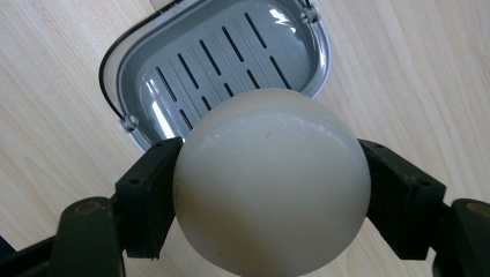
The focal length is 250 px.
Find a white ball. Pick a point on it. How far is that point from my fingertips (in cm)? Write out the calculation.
Where the fingertips would meet: at (264, 152), depth ≈ 11.2 cm
White ball: at (273, 182), depth ≈ 7.4 cm
Forward = object depth - fingertip depth = 7.4 - 11.2 = -3.8 cm
Right of the fingertips ≈ 0.0 cm
Down from the fingertips ≈ 0.7 cm
Distance = √(forward² + right² + down²) = √((-3.8)² + 0.0² + 0.7²) = 3.9 cm
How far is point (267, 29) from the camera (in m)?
0.17
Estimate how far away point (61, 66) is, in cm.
18.7
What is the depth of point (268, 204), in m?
0.08
